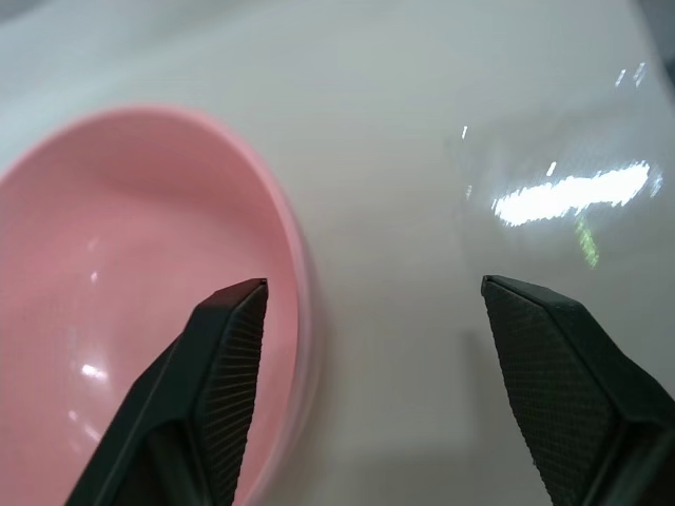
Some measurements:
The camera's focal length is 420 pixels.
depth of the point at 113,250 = 176 millimeters
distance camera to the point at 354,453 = 127 millimeters
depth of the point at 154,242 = 171 millimeters
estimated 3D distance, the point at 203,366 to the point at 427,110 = 124 millimeters
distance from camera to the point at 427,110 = 152 millimeters
